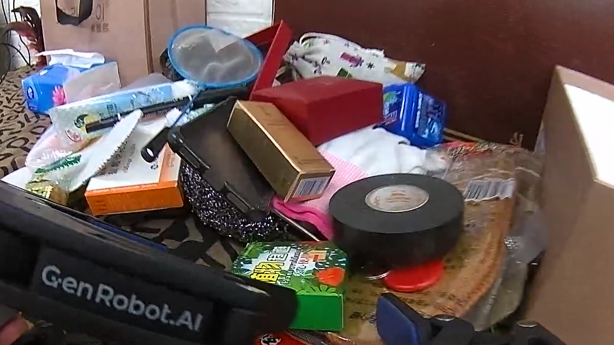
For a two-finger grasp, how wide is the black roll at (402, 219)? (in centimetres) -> 6.9 centimetres, roughly.
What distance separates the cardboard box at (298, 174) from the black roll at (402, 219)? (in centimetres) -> It comes to 6.2 centimetres.
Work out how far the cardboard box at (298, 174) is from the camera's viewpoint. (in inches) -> 8.2 inches, roughly.
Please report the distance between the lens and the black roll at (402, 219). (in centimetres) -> About 18.6 centimetres.
